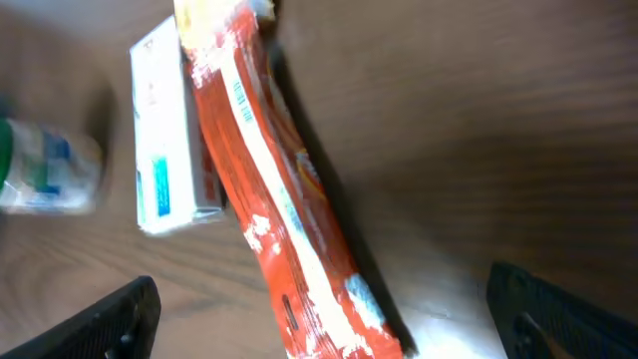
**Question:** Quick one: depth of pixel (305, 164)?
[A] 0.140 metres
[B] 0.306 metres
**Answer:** [A] 0.140 metres

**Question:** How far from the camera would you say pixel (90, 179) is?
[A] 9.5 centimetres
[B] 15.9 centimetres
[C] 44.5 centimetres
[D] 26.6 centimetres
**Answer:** [D] 26.6 centimetres

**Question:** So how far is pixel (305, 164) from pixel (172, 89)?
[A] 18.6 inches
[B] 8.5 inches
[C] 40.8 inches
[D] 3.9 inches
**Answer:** [D] 3.9 inches

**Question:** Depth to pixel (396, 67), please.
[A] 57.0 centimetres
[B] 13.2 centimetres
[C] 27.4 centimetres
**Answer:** [B] 13.2 centimetres

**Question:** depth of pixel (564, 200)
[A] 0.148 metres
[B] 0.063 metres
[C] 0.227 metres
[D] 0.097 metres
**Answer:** [D] 0.097 metres

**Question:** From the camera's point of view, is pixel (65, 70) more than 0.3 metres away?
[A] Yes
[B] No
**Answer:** [A] Yes

